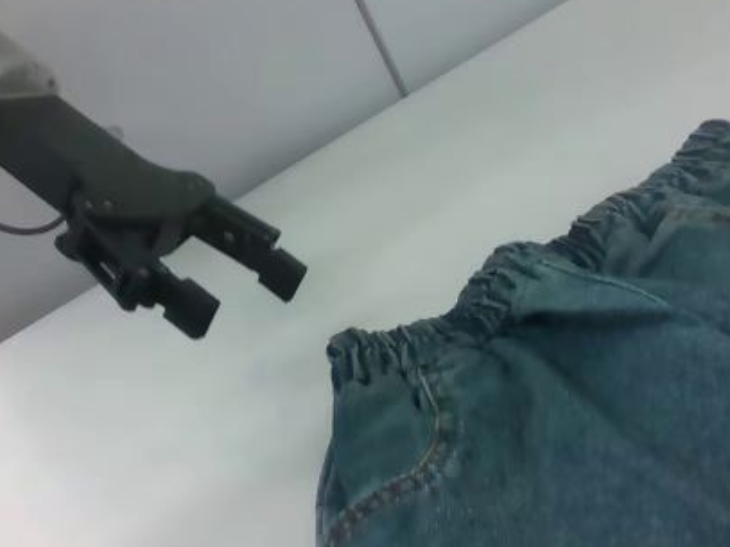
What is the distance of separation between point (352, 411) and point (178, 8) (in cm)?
40.1

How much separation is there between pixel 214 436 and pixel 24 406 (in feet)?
0.646

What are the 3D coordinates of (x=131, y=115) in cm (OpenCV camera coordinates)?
(-16.7, -11.3, 77.4)

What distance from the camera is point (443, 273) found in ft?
1.899

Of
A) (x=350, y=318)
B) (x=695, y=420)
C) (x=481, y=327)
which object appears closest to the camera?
(x=695, y=420)

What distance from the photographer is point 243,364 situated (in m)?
0.597

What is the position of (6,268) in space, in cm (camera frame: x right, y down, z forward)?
(-26.2, -0.4, 78.9)

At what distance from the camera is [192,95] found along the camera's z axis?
0.785 m

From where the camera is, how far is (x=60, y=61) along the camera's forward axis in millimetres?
742

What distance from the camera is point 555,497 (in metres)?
0.392

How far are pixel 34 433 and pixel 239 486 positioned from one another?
0.200 meters

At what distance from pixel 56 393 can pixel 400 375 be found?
0.965 ft

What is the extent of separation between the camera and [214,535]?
1.560 ft

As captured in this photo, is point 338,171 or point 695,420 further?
point 338,171

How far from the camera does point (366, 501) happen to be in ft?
1.355

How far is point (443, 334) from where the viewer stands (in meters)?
0.486

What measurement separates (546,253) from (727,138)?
103 millimetres

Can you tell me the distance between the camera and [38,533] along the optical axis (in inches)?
21.44

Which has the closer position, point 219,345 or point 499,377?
point 499,377

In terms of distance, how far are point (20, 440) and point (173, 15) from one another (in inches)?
12.18

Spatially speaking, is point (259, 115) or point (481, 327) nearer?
point (481, 327)

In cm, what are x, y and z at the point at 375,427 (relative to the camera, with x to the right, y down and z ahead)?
(0.4, 6.4, 45.4)

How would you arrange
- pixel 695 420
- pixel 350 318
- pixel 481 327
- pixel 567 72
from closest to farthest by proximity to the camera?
pixel 695 420, pixel 481 327, pixel 350 318, pixel 567 72
